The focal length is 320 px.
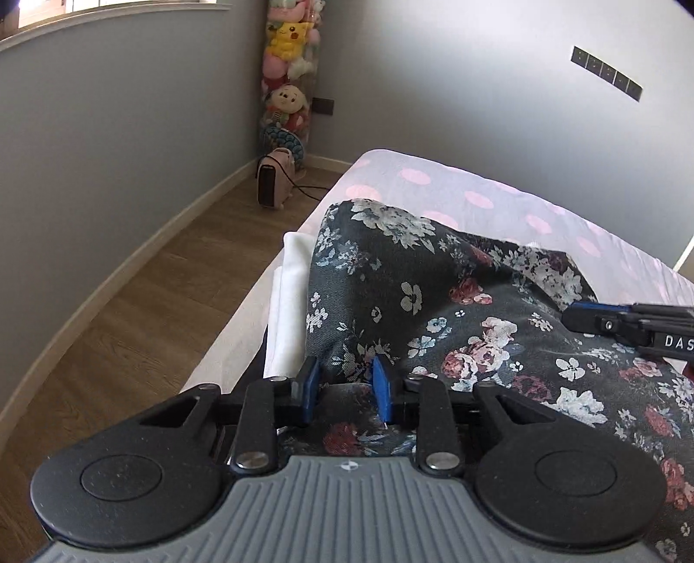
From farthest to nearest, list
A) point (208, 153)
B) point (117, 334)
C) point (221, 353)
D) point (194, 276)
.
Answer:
point (208, 153) → point (194, 276) → point (117, 334) → point (221, 353)

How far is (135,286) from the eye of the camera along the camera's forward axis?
3.181 feet

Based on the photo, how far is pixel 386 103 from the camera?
138.7 centimetres

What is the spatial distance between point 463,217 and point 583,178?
4.087 ft

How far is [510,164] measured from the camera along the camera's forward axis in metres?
1.37

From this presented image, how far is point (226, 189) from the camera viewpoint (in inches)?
56.29

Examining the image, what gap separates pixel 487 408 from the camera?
80 millimetres

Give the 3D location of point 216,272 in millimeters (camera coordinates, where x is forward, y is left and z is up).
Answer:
(1081, 469, 63)

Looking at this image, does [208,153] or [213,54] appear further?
[208,153]

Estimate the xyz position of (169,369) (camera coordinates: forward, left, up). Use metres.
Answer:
(0.796, 0.504, -0.223)

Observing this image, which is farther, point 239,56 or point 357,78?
point 357,78

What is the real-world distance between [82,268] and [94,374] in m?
0.33

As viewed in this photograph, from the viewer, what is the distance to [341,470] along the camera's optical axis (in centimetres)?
5.8

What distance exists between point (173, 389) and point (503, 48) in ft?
5.95

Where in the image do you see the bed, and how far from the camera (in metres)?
(499, 195), 0.699 metres

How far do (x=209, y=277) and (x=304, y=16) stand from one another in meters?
1.19

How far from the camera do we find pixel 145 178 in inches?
36.15

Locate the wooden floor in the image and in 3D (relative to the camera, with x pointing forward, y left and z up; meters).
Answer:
(131,312), at (0.891, 0.715, -0.074)

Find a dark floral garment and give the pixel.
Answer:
[434, 312]

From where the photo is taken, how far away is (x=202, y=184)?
48.98 inches

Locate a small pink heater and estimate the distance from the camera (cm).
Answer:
(275, 178), 126.5 cm
